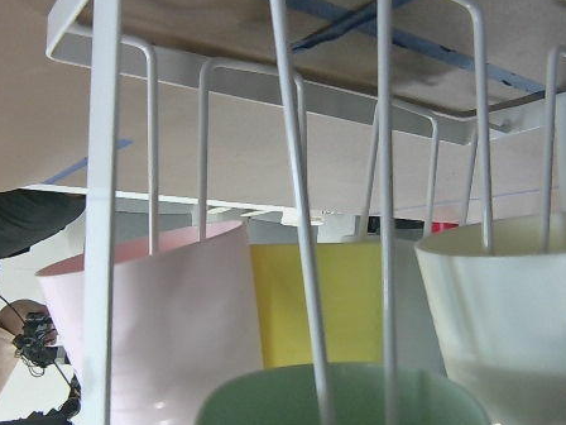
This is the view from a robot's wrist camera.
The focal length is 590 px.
lens-to-spot at pixel (360, 334) distance: 0.237 m
camera range to the spot at pixel (377, 37): 0.226 m
the spot at pixel (428, 292) depth: 0.173 m
depth to the spot at pixel (522, 280): 0.147 m
front-most of the spot at pixel (135, 385), the spot at pixel (559, 85): the spot at pixel (135, 385)
